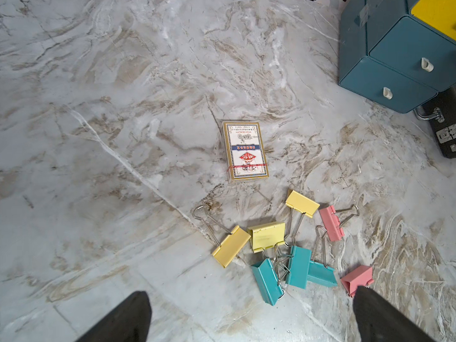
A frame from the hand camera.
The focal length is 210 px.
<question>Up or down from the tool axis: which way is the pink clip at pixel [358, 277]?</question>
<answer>down</answer>
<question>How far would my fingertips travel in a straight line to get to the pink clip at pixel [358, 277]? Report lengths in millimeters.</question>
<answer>298</answer>
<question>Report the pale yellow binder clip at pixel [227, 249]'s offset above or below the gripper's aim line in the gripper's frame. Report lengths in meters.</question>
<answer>0.12 down</answer>
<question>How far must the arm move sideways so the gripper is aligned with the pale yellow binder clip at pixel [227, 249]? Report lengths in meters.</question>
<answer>0.03 to the left</answer>
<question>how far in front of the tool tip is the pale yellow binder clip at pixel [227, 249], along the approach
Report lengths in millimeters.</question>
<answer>150</answer>
